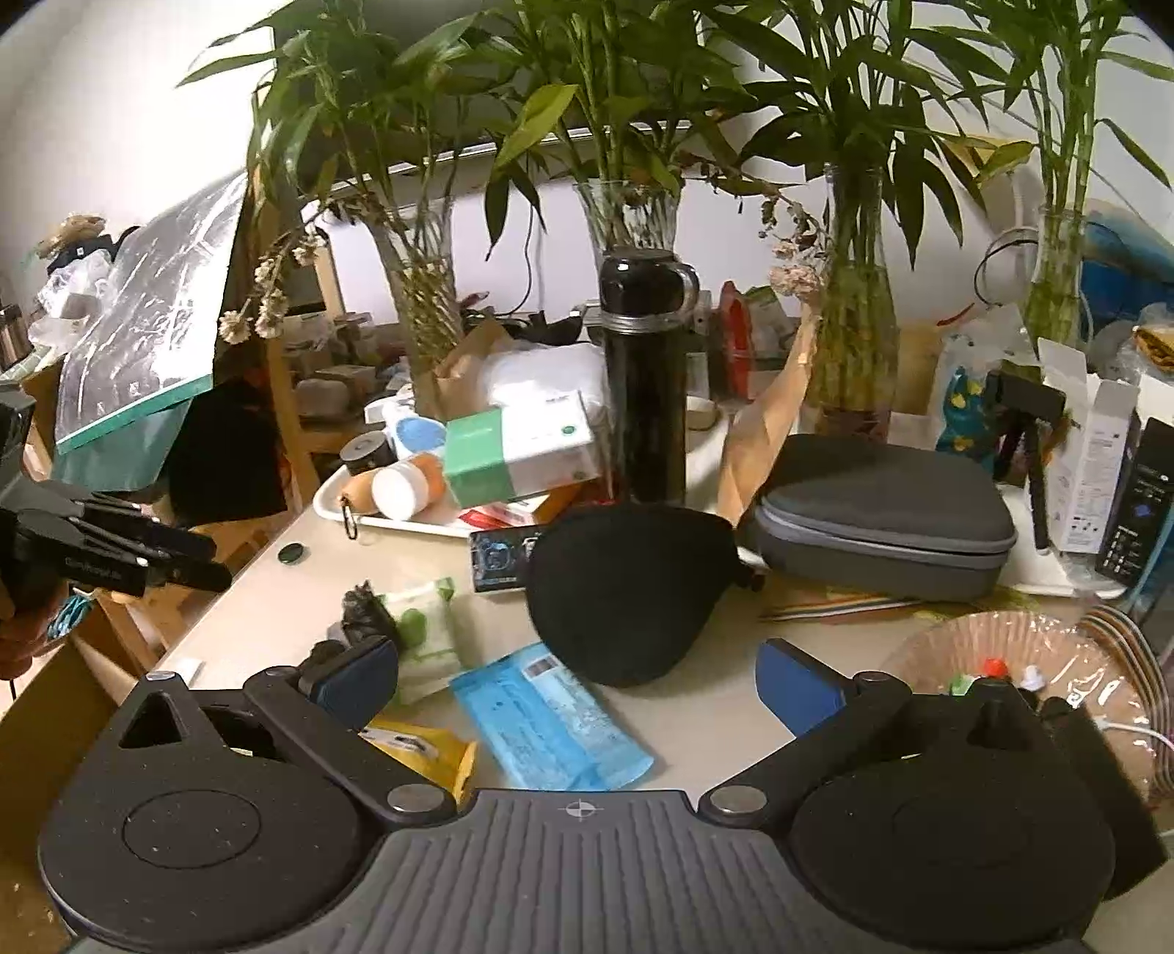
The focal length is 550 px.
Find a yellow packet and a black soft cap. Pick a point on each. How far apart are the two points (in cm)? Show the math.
Yellow packet: pixel (434, 753), depth ~ 29.7 cm
Black soft cap: pixel (625, 584), depth ~ 32.8 cm
Difference in the image plane ~ 15.2 cm
Depth difference = 32.8 - 29.7 = 3.1 cm
Distance = sqrt(difference in the image plane**2 + depth difference**2) = sqrt(15.2**2 + 3.1**2) = 15.5 cm
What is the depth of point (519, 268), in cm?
110.5
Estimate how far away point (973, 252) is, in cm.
71.8
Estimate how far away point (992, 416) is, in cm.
41.7
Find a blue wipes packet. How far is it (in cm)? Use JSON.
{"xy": [544, 726], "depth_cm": 32.7}
